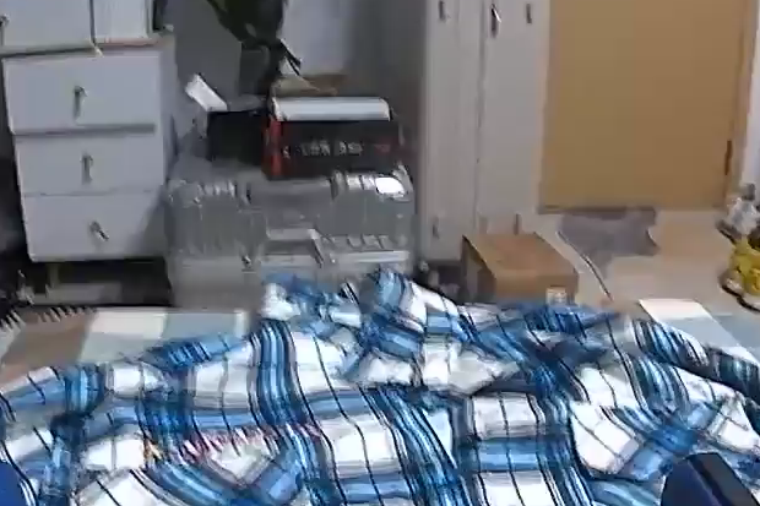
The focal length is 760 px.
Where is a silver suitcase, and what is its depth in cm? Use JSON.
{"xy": [240, 226], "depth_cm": 137.5}
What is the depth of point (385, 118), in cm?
136.1
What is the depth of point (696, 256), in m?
1.821
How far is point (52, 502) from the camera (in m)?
0.360
